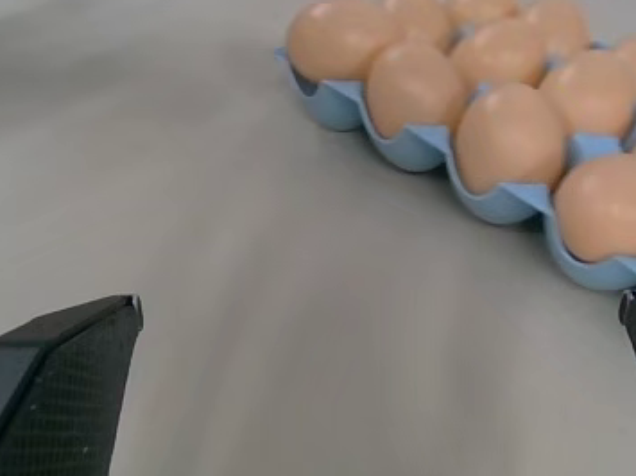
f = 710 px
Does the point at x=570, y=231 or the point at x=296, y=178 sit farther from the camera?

The point at x=296, y=178 sits farther back.

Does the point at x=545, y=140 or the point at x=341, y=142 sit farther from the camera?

The point at x=341, y=142 sits farther back.

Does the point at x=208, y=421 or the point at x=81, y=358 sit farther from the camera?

The point at x=208, y=421 sits farther back.

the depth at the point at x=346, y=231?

0.272 meters from the camera.

